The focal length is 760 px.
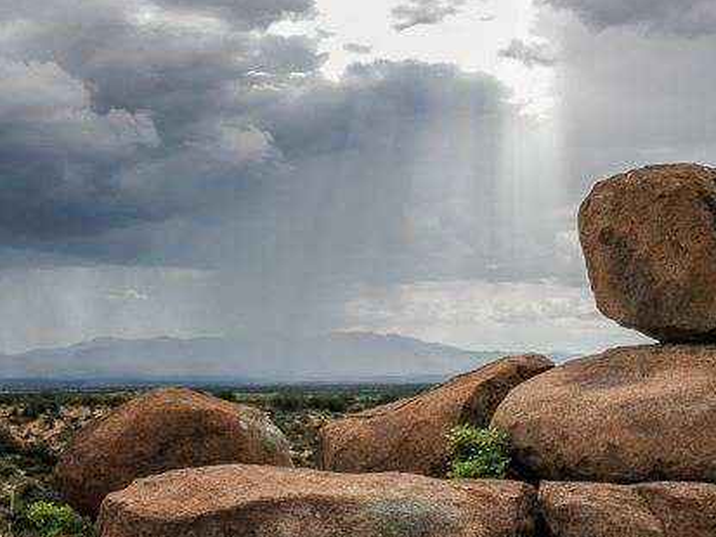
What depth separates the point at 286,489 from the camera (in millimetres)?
12742

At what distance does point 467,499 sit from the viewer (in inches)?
506

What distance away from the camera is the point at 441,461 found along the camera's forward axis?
53.1ft

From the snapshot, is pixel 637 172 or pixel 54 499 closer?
pixel 637 172

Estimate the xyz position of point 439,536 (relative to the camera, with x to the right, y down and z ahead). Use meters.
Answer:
(1.33, 4.34, 12.27)

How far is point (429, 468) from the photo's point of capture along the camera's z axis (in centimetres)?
1628

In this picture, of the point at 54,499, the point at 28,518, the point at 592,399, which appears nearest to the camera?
the point at 592,399

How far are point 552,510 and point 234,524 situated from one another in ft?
17.1

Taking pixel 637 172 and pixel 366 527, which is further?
pixel 637 172

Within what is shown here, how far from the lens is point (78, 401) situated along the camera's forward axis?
230 ft

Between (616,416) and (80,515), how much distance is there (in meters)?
13.3

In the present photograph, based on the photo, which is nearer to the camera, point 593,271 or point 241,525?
point 241,525

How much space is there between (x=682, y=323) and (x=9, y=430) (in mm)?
45751

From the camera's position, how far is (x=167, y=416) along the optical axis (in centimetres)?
1885

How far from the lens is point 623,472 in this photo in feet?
44.5

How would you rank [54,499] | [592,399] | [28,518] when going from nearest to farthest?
[592,399] < [28,518] < [54,499]

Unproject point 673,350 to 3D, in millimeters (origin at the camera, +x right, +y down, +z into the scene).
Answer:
(6481, 1695, 15339)

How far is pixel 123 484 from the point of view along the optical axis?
60.4 feet

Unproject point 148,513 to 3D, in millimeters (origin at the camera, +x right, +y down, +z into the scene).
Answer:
(-3370, 3959, 12416)

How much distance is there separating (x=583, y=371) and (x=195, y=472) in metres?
8.11

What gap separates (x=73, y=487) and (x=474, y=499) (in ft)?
35.5

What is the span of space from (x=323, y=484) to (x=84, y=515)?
915 cm

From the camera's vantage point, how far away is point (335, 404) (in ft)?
215
